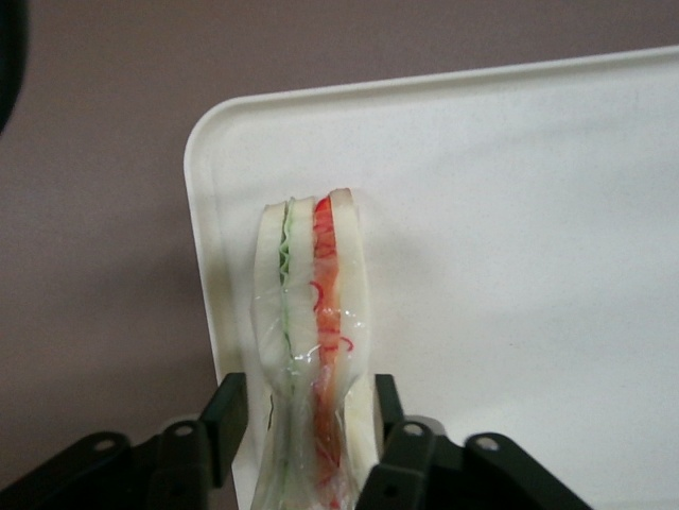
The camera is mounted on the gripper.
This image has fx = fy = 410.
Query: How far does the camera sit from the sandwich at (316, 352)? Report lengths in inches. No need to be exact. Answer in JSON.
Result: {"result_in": 6}
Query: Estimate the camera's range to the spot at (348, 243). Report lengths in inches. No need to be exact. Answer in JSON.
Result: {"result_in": 7}
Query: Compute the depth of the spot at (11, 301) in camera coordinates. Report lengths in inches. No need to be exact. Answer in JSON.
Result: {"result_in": 9}
